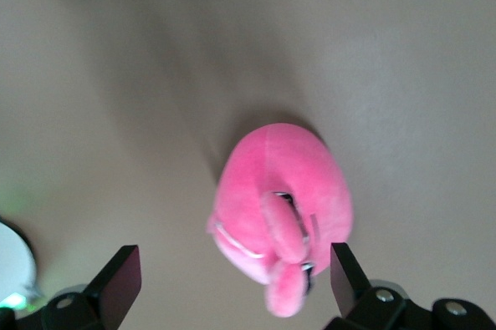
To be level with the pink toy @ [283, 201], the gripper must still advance 4.6 in.
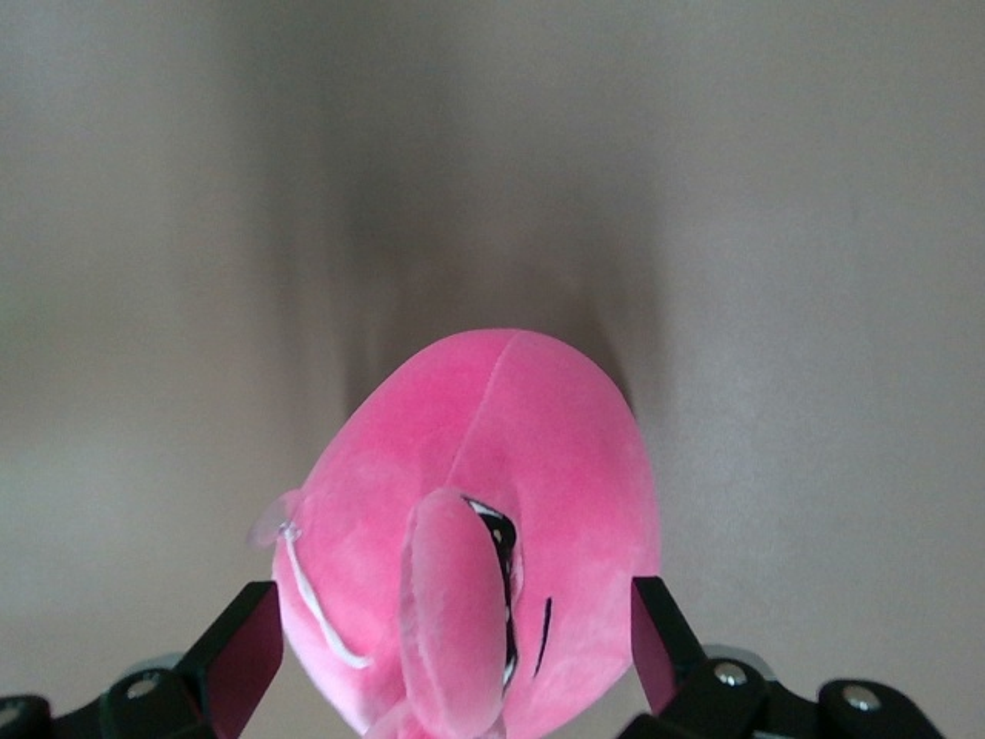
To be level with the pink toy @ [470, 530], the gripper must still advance 0.6 in.
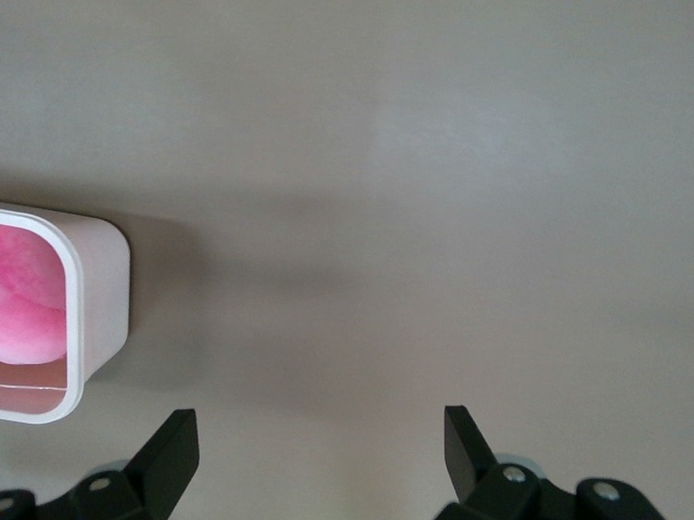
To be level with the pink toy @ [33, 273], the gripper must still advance 11.6 in.
